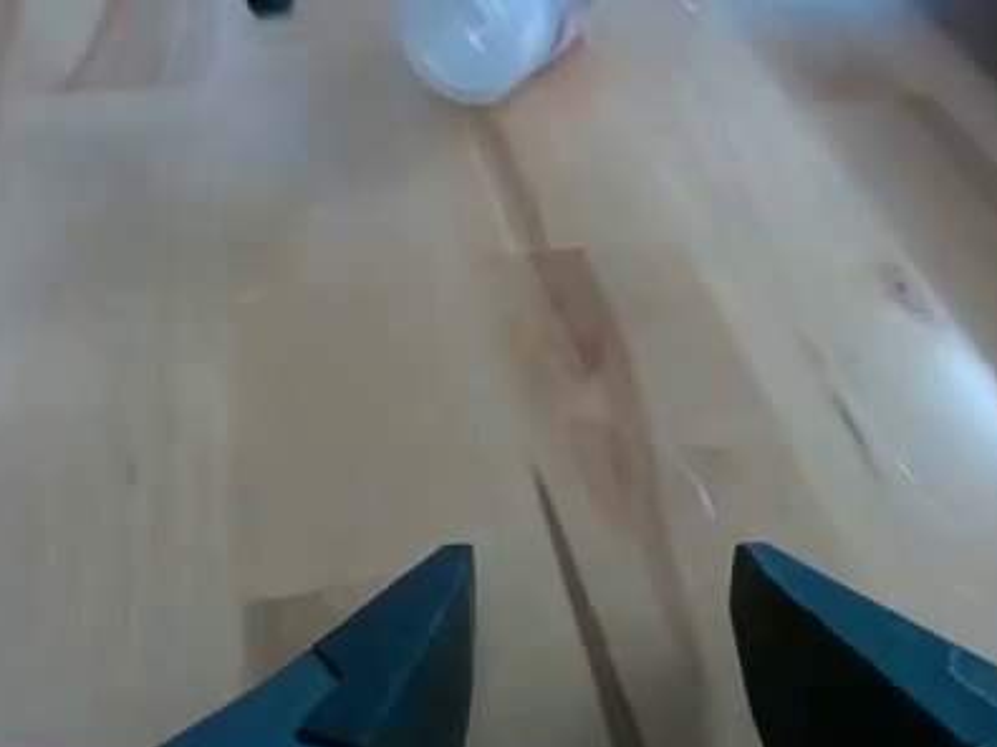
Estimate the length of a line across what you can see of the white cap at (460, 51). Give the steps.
Real size ≈ 3.4 cm
Opposite edges: (407, 51), (551, 51)
Size in pixels = 551 - 407 = 144 px
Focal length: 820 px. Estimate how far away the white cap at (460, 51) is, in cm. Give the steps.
Distance = focal length · real size / size in pixels = 820 · 3.4 / 144 = 19.4 cm
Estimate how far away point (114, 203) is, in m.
0.16
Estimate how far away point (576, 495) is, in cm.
12.7
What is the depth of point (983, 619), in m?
0.12
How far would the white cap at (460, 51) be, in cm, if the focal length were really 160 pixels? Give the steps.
Distance = focal length · real size / size in pixels = 160 · 3.4 / 144 = 3.8 cm
